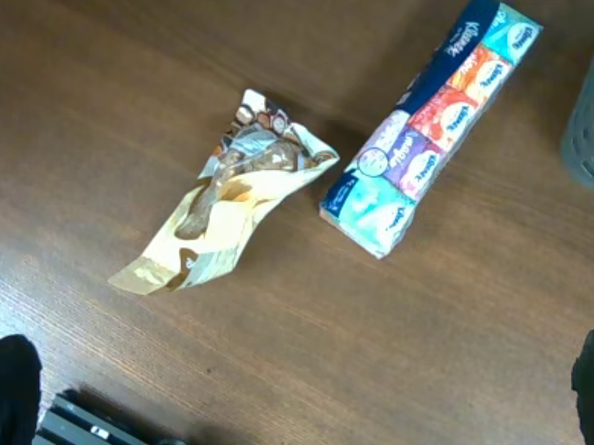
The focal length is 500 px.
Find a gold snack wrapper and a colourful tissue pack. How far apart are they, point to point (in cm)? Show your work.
Gold snack wrapper: pixel (269, 158), depth: about 43.1 cm
Colourful tissue pack: pixel (374, 196), depth: about 42.0 cm
Difference across the image: about 9.6 cm
Depth difference = 43.1 - 42.0 = 1.1 cm
Distance = sqrt(difference across the image^2 + depth difference^2) = sqrt(9.6^2 + 1.1^2) = 9.7 cm
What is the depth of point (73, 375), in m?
0.437
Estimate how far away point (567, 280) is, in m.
0.472
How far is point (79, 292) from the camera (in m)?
0.453
